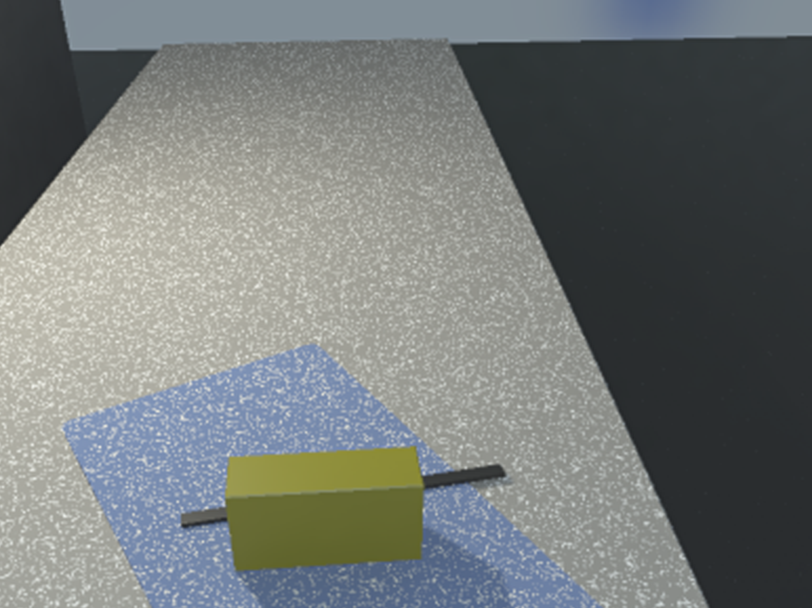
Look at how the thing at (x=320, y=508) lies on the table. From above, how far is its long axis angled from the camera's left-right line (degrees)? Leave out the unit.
7
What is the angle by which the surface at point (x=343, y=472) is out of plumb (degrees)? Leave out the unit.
90
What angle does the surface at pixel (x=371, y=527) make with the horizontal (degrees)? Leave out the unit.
90
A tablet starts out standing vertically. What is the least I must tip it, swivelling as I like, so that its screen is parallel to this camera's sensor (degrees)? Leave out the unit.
29
